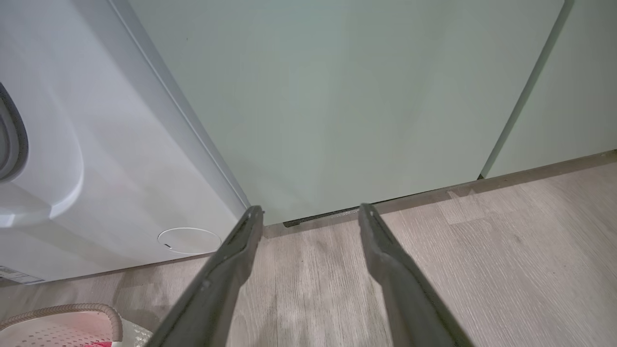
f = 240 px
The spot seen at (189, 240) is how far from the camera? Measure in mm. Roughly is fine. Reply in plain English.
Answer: Maybe 443 mm.
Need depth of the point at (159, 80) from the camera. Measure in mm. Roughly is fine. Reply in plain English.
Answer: Roughly 234 mm from the viewpoint.
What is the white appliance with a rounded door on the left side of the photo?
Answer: A washing machine
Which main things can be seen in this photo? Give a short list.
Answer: Washing machine, pale green panels, wood-look floor, basket, gripper fingers
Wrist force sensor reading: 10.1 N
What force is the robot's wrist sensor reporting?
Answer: 10.1 N
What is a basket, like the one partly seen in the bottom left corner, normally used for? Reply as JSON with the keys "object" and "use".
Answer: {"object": "basket", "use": "holding or carrying items"}
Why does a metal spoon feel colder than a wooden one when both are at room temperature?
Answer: Metal conducts heat away from your hand faster than wood does.
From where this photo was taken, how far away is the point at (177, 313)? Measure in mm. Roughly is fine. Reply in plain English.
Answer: Its depth is about 58 mm.
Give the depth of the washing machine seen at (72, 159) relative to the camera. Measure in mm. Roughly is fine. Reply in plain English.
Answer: That's 288 mm.
